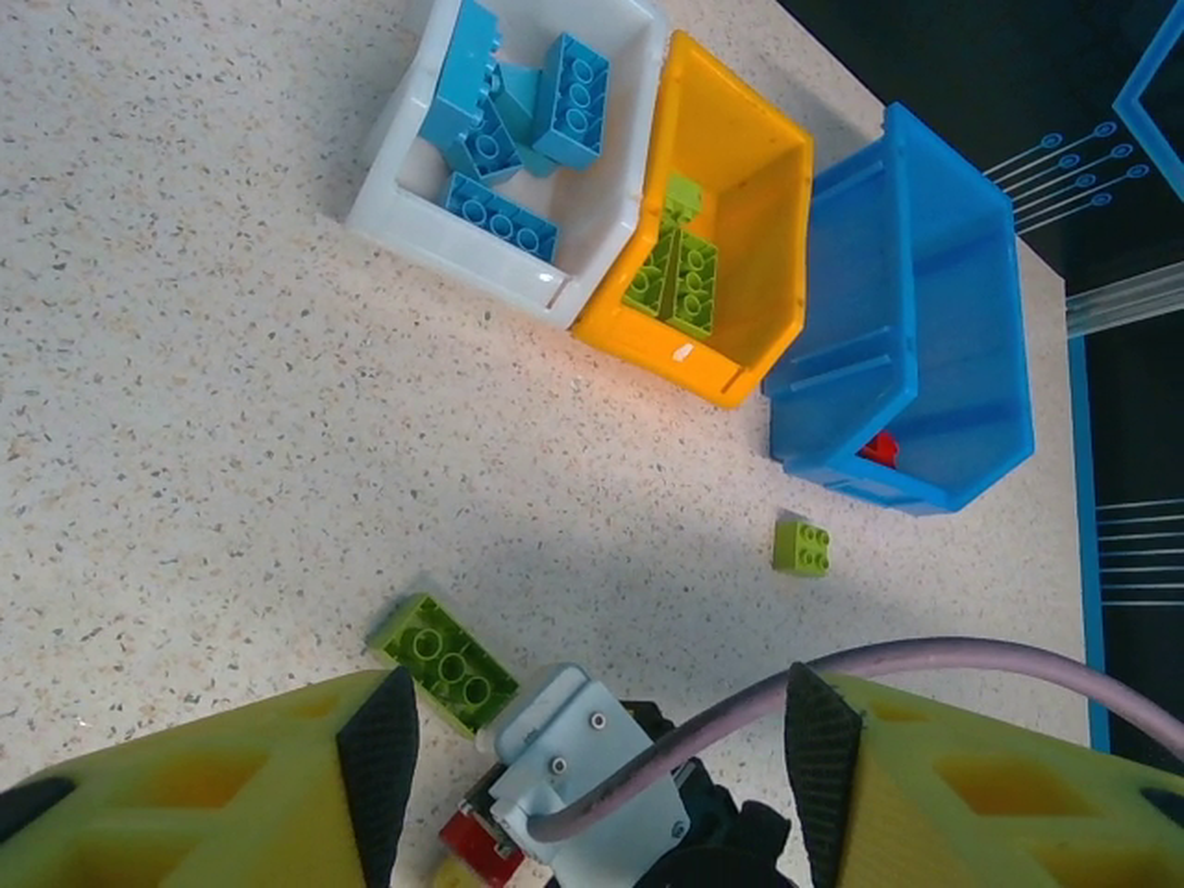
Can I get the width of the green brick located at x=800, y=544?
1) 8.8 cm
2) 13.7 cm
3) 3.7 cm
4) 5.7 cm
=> 3)
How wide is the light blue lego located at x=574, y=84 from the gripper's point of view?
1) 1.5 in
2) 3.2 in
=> 1)
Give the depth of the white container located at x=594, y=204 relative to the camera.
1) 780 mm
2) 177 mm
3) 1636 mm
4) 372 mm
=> 4)
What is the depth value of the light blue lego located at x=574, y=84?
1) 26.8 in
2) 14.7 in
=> 2)
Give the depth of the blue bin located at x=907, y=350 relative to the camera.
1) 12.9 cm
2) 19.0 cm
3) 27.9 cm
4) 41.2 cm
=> 4)
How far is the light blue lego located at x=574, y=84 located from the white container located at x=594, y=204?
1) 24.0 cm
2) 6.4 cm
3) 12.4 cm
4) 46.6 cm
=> 2)
